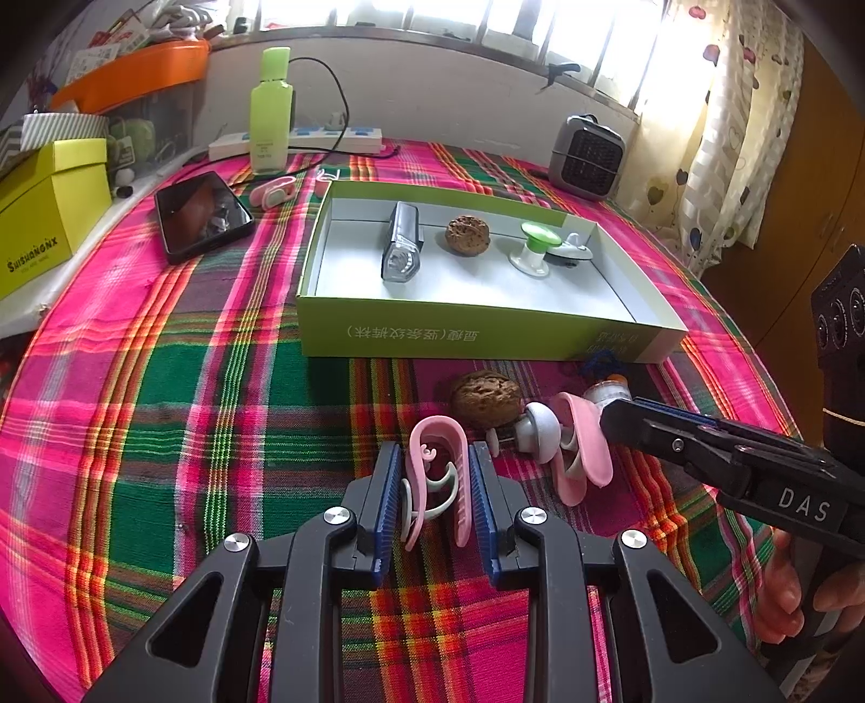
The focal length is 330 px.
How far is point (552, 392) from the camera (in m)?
0.169
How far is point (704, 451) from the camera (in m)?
0.085
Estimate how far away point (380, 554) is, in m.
0.070
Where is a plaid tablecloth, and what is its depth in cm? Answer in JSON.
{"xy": [162, 406], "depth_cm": 11.7}
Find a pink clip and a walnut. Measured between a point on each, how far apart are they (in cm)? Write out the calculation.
Pink clip: at (439, 471), depth ≈ 11.8 cm
Walnut: at (485, 399), depth ≈ 13.1 cm
Offset across the image ≈ 3.1 cm
Depth offset = 13.1 - 11.8 = 1.3 cm
Distance = √(offset across the image² + depth offset²) = √(3.1² + 1.3²) = 3.4 cm
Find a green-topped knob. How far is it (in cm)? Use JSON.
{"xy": [536, 246], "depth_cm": 22.7}
